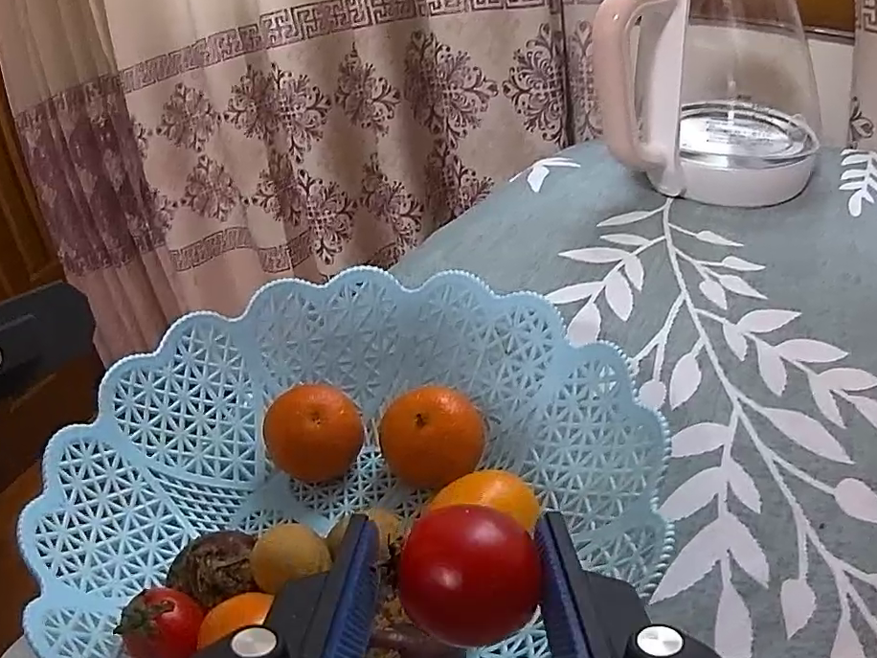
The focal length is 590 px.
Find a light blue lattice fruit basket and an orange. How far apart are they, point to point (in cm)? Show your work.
Light blue lattice fruit basket: pixel (170, 464), depth ≈ 22.3 cm
Orange: pixel (314, 428), depth ≈ 21.8 cm
Difference across the image ≈ 6.7 cm
Depth difference = 22.3 - 21.8 = 0.5 cm
Total distance = √(difference across the image² + depth difference²) = √(6.7² + 0.5²) = 6.7 cm
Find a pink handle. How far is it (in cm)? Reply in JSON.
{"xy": [617, 13], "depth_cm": 30.7}
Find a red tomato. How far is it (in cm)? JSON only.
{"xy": [468, 571], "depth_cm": 10.1}
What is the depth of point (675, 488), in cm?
21.3
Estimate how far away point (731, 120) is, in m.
0.407
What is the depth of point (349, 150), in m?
0.777
